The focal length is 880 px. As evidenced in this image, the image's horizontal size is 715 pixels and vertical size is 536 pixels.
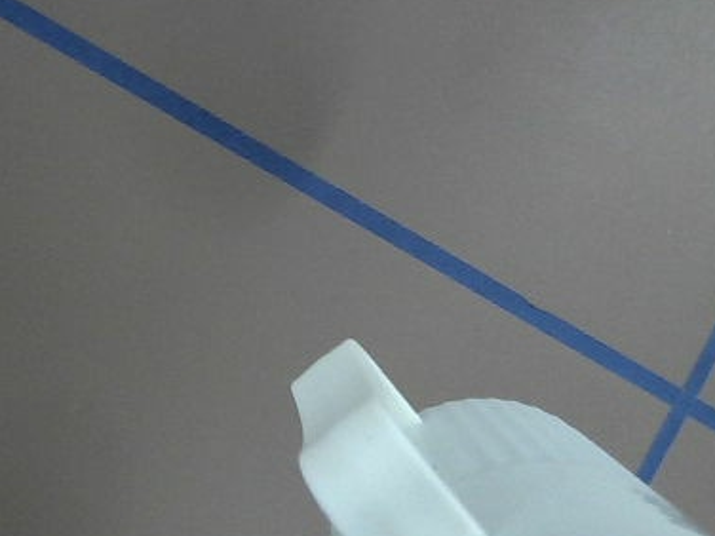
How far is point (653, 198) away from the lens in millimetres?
437

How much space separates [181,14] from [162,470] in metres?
0.201

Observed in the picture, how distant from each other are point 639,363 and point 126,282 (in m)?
0.250

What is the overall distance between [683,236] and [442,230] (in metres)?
0.123

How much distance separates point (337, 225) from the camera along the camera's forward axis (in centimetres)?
40.1

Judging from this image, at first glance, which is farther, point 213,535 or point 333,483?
point 213,535

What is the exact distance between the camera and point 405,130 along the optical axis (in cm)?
40.5

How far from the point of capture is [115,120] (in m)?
0.374

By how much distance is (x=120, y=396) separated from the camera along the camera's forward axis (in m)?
0.383

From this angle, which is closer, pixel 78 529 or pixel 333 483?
pixel 333 483

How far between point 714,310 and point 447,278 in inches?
5.49

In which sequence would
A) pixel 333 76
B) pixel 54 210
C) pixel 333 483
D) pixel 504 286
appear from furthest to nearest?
pixel 504 286, pixel 333 76, pixel 54 210, pixel 333 483

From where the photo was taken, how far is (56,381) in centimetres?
37.6

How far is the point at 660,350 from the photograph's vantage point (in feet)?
1.458

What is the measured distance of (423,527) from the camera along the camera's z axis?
0.167 meters

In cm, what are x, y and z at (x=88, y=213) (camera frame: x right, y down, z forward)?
(-11.6, -2.3, 37.4)

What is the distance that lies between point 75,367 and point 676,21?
32.3 cm

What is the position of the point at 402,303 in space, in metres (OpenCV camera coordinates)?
(0.020, 0.016, 0.411)

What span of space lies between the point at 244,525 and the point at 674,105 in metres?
0.285

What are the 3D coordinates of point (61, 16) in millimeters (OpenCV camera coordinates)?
(-125, -106, 366)

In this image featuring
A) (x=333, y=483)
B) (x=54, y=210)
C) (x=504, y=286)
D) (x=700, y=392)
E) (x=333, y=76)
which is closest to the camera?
(x=333, y=483)

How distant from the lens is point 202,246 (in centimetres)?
38.7
